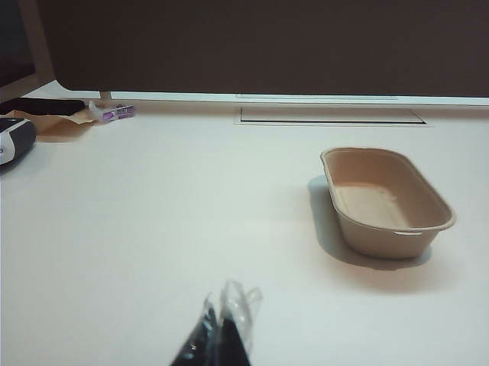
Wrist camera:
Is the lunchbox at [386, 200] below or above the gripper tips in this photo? above
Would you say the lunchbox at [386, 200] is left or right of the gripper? right
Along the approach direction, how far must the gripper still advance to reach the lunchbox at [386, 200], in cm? 31.6
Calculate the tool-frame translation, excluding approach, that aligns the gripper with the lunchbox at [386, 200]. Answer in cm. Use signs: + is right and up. (17.9, -15.5)
